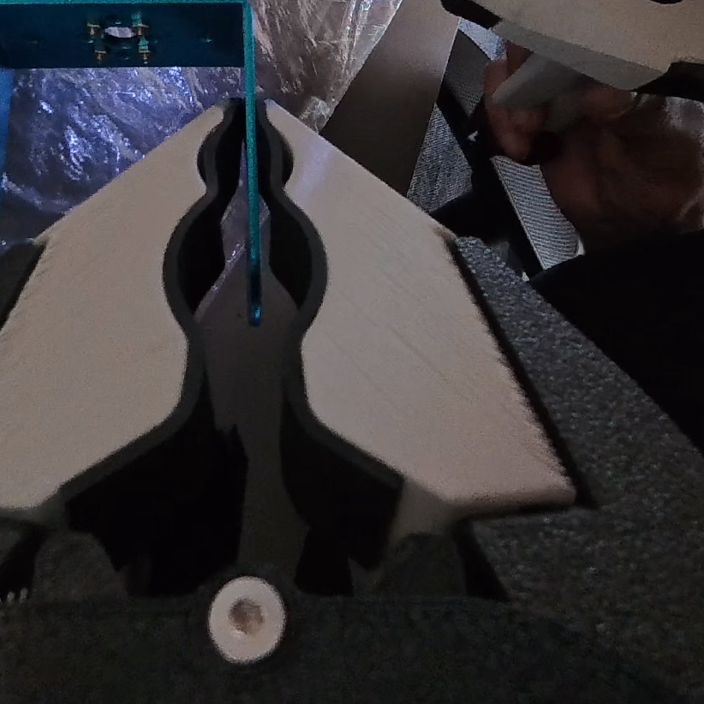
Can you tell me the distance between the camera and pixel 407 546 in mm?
67

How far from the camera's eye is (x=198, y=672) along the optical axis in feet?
0.181

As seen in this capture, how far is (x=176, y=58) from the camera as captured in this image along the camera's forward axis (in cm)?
13.6

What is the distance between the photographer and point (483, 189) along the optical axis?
0.529 metres

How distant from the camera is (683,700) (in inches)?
2.33

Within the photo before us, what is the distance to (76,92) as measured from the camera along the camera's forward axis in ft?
0.502

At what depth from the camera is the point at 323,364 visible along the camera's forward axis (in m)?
0.080
